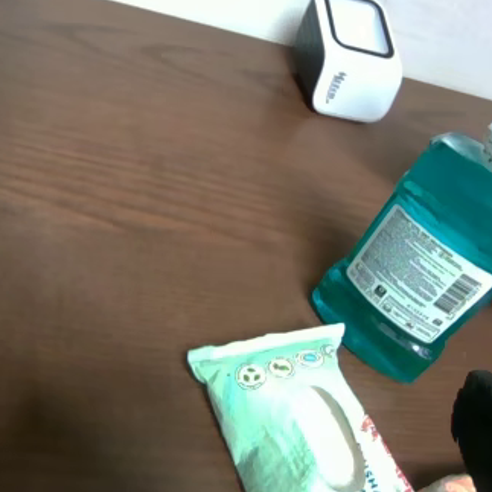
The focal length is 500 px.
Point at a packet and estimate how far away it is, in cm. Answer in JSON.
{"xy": [306, 447], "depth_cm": 20.4}
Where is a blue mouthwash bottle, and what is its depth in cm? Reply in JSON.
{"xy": [465, 229], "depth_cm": 22.7}
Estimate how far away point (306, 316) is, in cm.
30.4
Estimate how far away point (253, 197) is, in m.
0.370
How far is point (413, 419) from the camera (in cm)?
27.3
